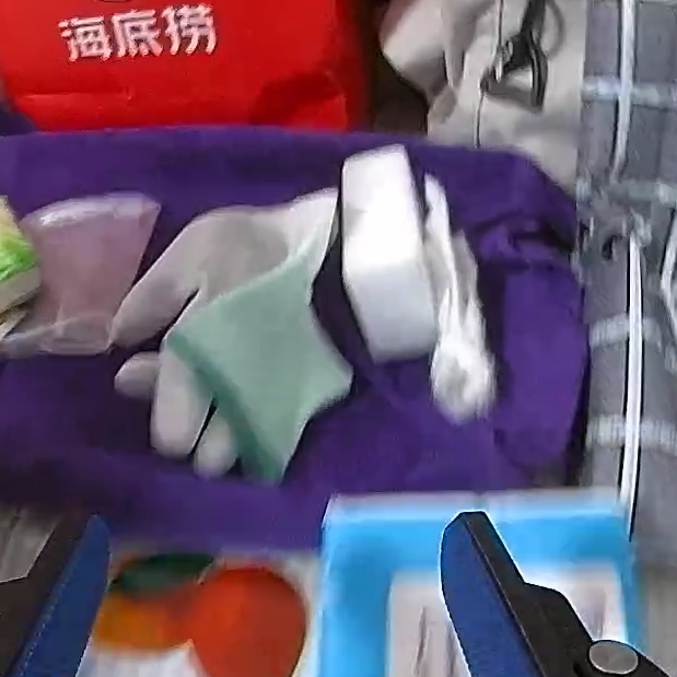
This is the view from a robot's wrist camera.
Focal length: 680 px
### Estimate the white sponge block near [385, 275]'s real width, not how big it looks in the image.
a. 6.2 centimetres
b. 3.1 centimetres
b

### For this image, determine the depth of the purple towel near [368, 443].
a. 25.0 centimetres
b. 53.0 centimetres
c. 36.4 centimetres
a

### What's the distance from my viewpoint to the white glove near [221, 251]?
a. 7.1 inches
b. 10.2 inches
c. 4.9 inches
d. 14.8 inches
b

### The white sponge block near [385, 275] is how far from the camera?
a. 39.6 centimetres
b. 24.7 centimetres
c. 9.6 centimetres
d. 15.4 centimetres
b

